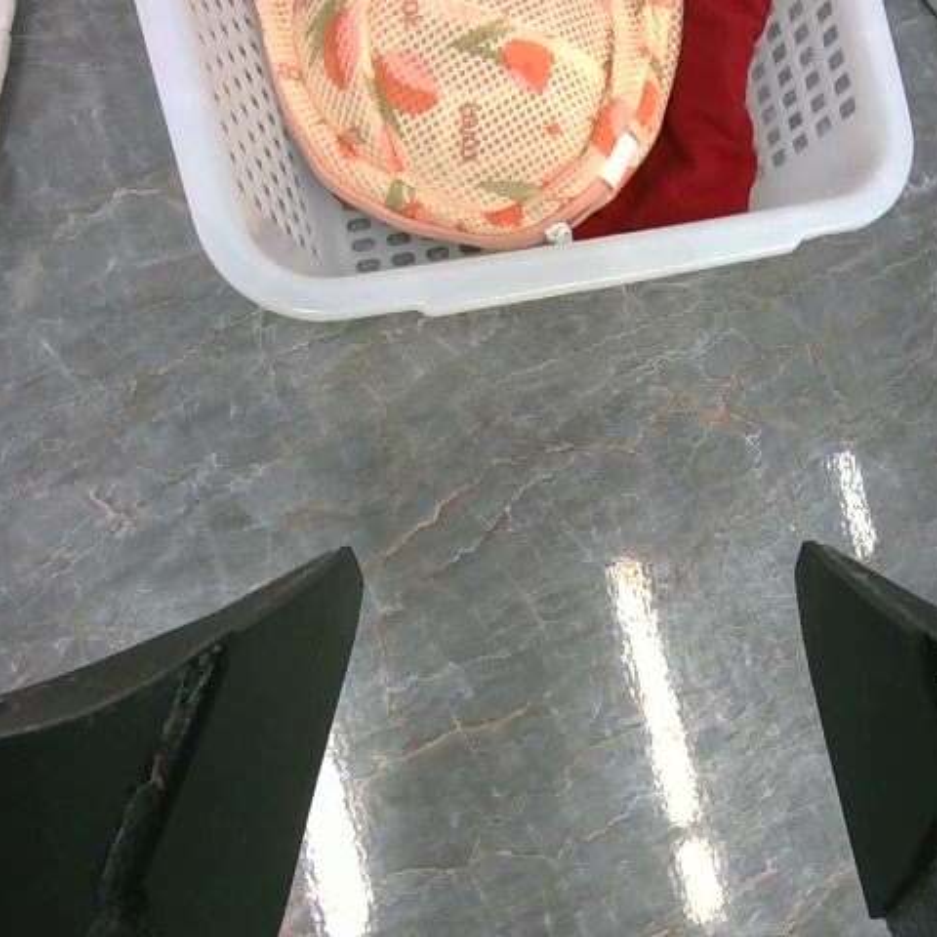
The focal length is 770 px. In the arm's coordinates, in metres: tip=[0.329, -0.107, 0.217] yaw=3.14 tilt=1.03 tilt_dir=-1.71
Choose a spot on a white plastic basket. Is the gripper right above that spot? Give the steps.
White plastic basket: pixel (535, 272)
Going straight down, the gripper lands at: (480, 574)
Gap right in the picture: about 0.008 m
Gap up in the picture: about 0.099 m
Picture right, in the arm's axes = (cos(yaw), sin(yaw)) = (cos(3.14), sin(3.14)) = (-1.000, 0.002)
Picture up, in the arm's axes = (-sin(yaw), cos(yaw)) = (-0.002, -1.000)
Move = gap right * picture right + gap up * picture up = 0.008 * (-1.000, 0.002) + 0.099 * (-0.002, -1.000) = (-0.008, -0.099) m
Goal = tip + move = (0.329, -0.107) + (-0.008, -0.099) = (0.321, -0.206) m
Length of the move = sqrt((-0.008)^2 + (-0.099)^2) = 0.099 m
Lined up (within 0.02 m)? 0.099 >= 0.02, so no
